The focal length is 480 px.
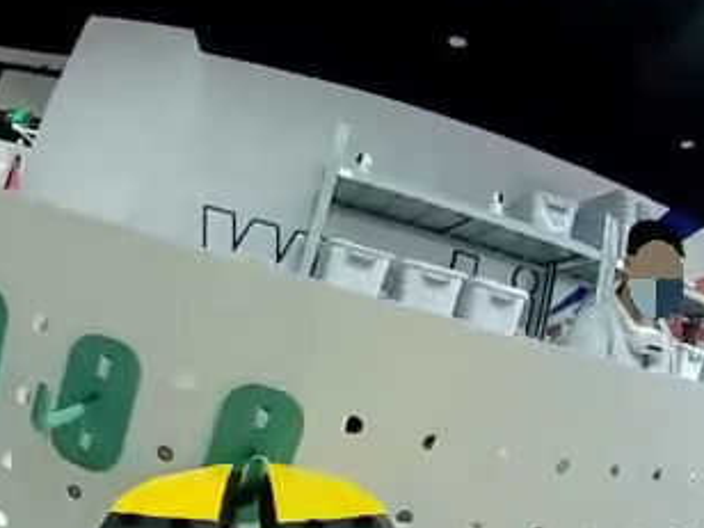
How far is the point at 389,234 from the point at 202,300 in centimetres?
263.0

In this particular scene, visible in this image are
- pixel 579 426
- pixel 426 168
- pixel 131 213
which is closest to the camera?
pixel 579 426

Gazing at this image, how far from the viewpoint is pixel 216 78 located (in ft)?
8.785

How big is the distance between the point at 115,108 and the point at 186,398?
9.324 feet

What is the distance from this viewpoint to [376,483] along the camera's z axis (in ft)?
0.449

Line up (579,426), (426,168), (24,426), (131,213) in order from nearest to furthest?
(24,426)
(579,426)
(131,213)
(426,168)

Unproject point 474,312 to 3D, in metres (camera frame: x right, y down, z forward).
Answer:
(0.577, 0.223, 2.206)

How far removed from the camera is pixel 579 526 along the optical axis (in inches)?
5.66

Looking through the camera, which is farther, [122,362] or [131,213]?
[131,213]

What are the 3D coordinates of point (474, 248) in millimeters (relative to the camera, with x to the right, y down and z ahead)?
(743, -89, 2858)

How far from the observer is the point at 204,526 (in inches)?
2.89

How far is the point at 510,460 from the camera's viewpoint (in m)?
0.143

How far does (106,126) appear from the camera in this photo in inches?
96.19

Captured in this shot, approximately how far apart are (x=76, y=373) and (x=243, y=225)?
8.349 ft

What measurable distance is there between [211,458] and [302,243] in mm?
2545

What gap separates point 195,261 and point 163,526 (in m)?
0.083

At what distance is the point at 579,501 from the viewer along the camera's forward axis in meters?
0.145

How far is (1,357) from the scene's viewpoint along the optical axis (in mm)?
125

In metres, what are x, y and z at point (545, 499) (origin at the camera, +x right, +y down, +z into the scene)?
(0.070, 0.079, 0.143)

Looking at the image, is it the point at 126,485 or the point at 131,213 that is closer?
the point at 126,485

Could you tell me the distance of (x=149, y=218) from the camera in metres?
2.479

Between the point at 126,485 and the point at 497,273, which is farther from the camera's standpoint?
the point at 497,273

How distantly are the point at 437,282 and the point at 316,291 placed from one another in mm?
2069
